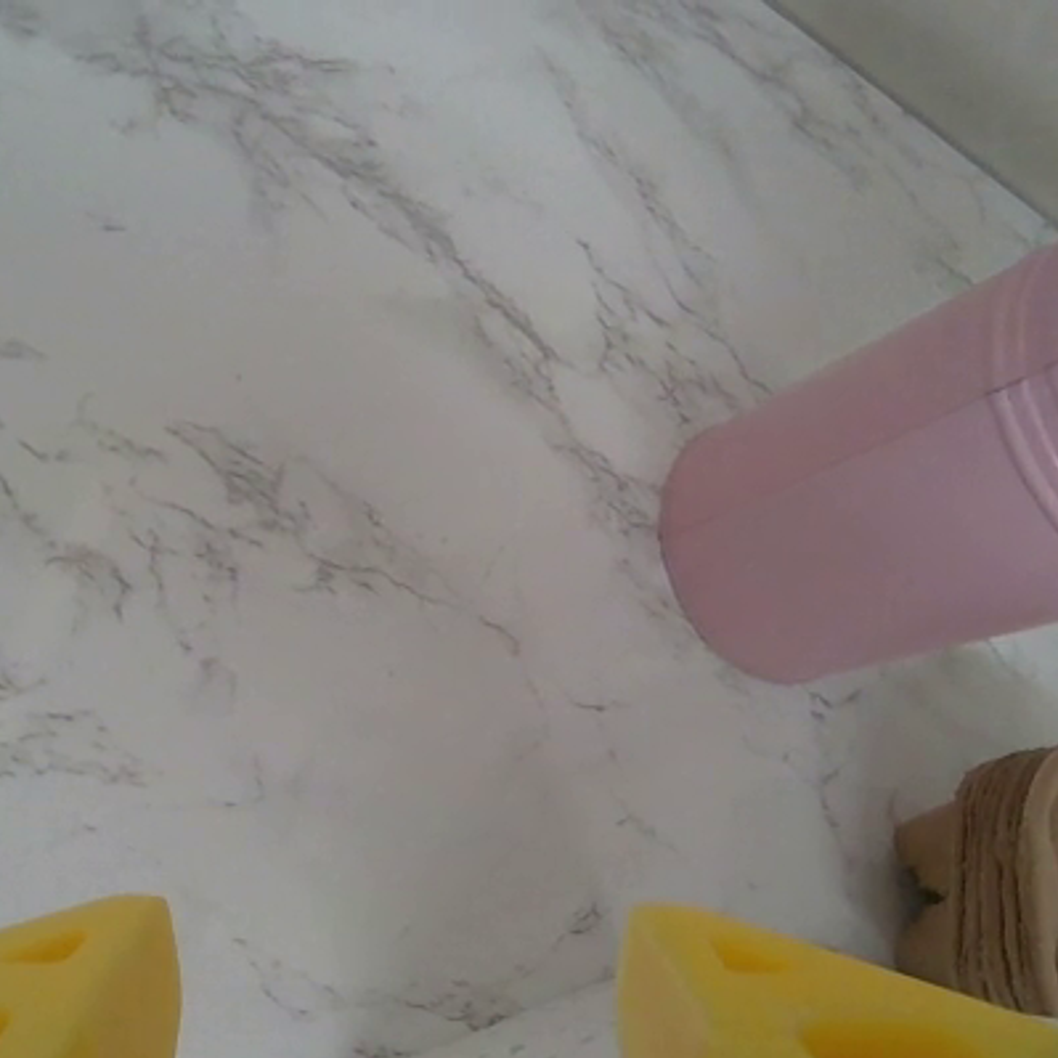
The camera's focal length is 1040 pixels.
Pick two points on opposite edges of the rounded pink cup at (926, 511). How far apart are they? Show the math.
Physical span: about 9.6 cm
Edges: (854, 354), (985, 638)
Span in pixels = sqrt((985 - 854)^2 + (638 - 354)^2) = 313 px
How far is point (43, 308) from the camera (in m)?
0.303
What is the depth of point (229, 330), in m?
0.326
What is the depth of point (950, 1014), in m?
0.070
